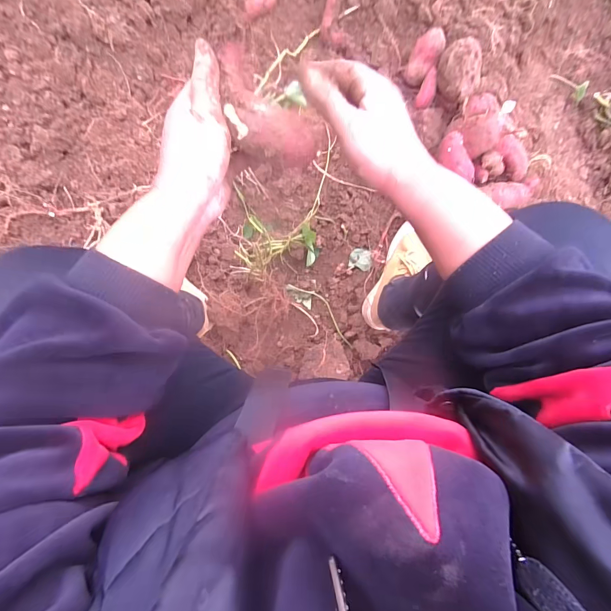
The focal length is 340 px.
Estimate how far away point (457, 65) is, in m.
0.645
